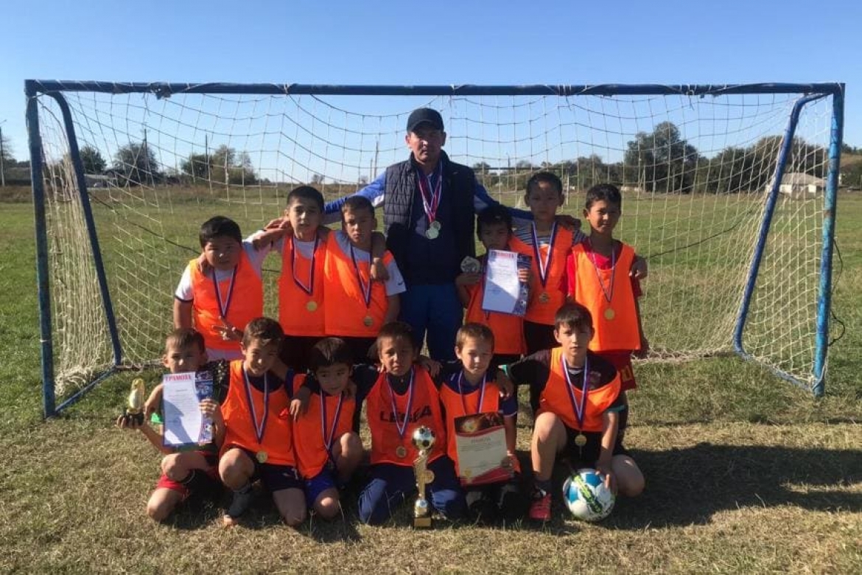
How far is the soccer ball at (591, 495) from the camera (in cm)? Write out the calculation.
Endpoints: (562, 496), (614, 496)
Real size ≈ 27.9 cm
Size in the image = 614 − 562 = 52 px
Focal length ≈ 610 px
Distance = focal length × real size ÷ size in the image = 610 × 27.9 ÷ 52 = 327.3 cm
